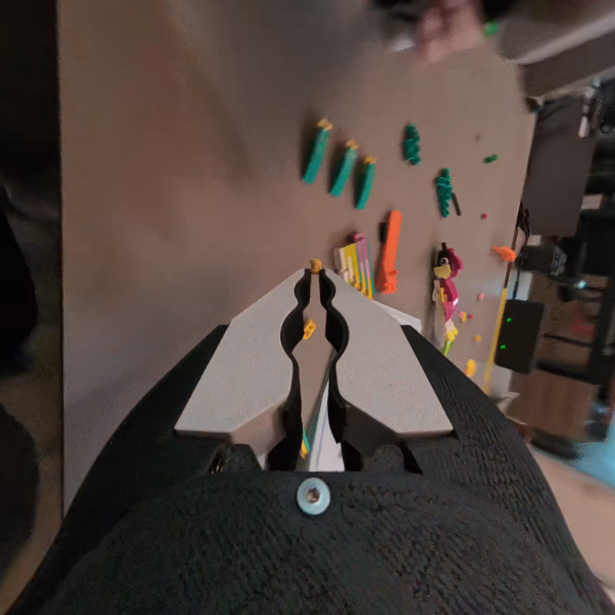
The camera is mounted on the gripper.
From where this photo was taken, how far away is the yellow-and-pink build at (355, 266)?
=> About 8.6 inches
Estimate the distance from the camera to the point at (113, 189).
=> About 4.8 inches
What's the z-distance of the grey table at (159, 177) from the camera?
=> About 5.2 inches
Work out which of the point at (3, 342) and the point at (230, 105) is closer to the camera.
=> The point at (3, 342)
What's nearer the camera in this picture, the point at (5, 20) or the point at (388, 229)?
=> The point at (5, 20)
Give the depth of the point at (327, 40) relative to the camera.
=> About 6.9 inches
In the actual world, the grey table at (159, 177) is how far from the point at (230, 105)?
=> About 2.1 inches
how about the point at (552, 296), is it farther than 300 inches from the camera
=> No
